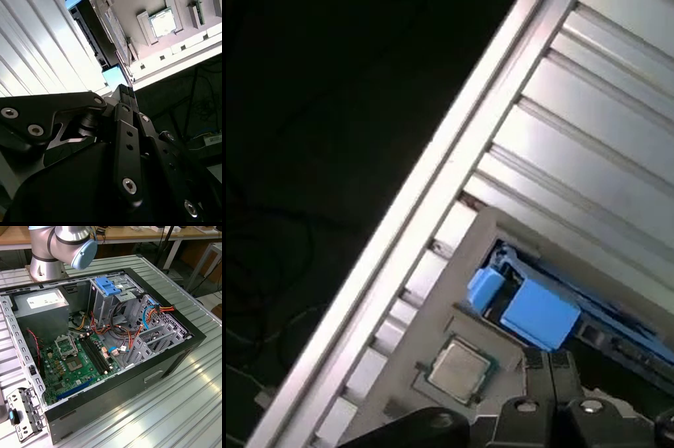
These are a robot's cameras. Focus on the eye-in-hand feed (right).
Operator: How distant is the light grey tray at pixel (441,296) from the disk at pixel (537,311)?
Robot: 164 millimeters
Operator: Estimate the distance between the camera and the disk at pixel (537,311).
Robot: 209 millimeters
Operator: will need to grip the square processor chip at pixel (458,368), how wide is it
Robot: 35 millimeters
